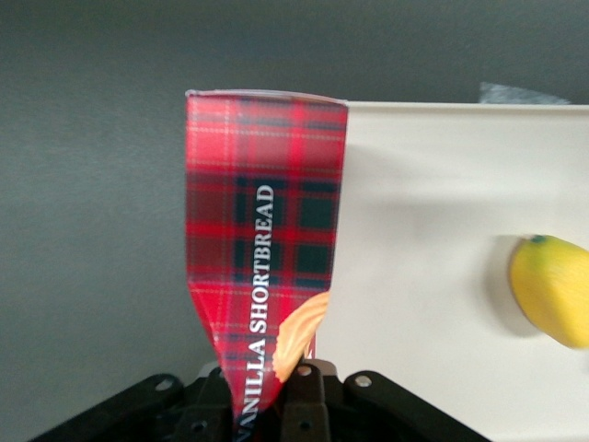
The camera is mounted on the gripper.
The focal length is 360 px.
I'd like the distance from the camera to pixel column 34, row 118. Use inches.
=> About 9.1 inches
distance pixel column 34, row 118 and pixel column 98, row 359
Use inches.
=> About 6.7 inches
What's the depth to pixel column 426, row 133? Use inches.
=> About 9.9 inches
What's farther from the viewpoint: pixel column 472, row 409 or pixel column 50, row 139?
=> Pixel column 472, row 409
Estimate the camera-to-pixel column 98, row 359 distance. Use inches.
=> About 10.1 inches
